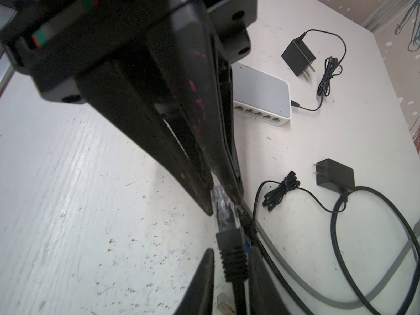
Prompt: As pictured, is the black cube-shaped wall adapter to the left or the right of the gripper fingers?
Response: Right

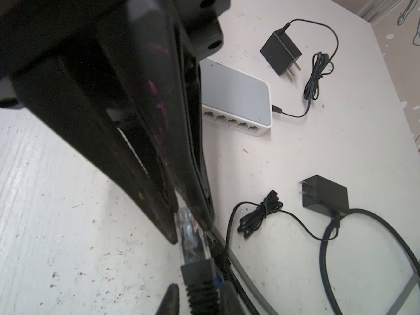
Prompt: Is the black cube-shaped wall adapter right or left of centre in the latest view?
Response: Right

